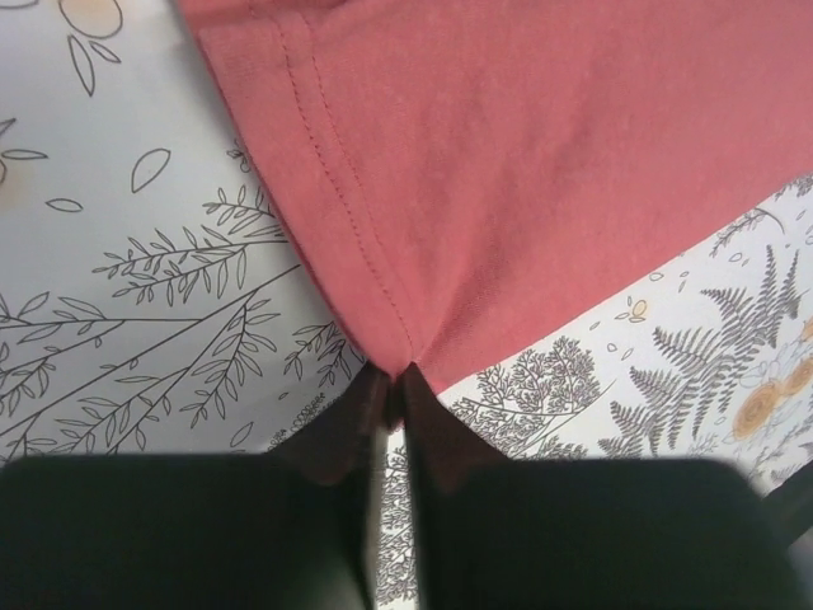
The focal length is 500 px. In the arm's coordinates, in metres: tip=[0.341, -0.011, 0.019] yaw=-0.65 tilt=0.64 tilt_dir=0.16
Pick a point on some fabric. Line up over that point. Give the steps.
Fabric: pixel (450, 151)
Going straight down, the gripper lands at: (391, 369)
Offset right in the picture ≈ 0.018 m
Offset up in the picture ≈ 0.062 m
Picture right, in the arm's axes = (cos(yaw), sin(yaw)) = (cos(-0.65), sin(-0.65)) = (0.796, -0.605)
Picture up, in the arm's axes = (-sin(yaw), cos(yaw)) = (0.605, 0.796)
Move = offset right × picture right + offset up × picture up = 0.018 × (0.796, -0.605) + 0.062 × (0.605, 0.796) = (0.052, 0.038) m
Goal = tip + move = (0.341, -0.011) + (0.052, 0.038) = (0.393, 0.027) m
Length of the move = √(0.052² + 0.038²) = 0.064 m
Lined up before the move (within 0.02 m)? 0.064 ≥ 0.02, so no
